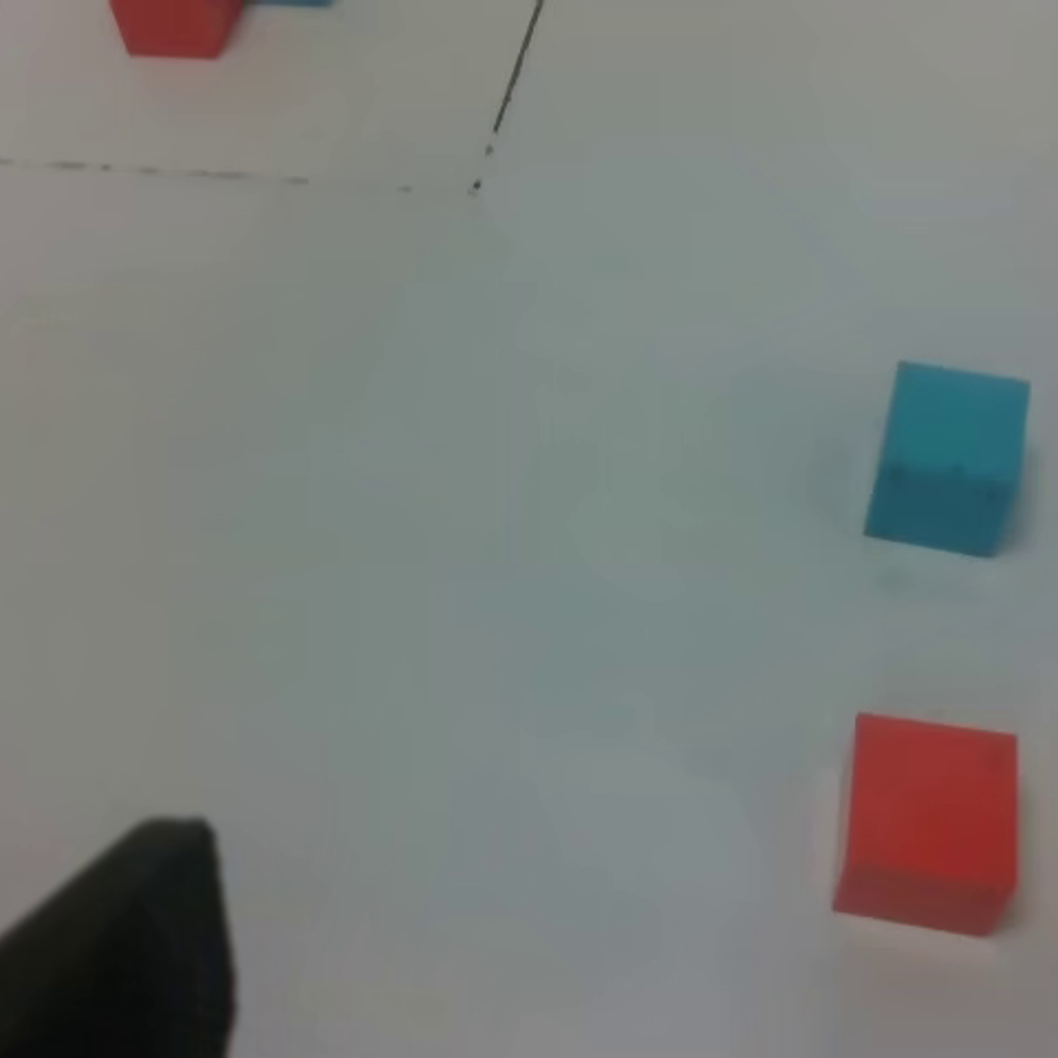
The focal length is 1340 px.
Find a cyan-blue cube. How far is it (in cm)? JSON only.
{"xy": [948, 457], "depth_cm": 38.3}
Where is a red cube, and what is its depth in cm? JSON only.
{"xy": [929, 821], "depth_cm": 32.5}
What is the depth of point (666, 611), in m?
0.403
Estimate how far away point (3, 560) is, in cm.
41.8
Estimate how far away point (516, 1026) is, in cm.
33.4
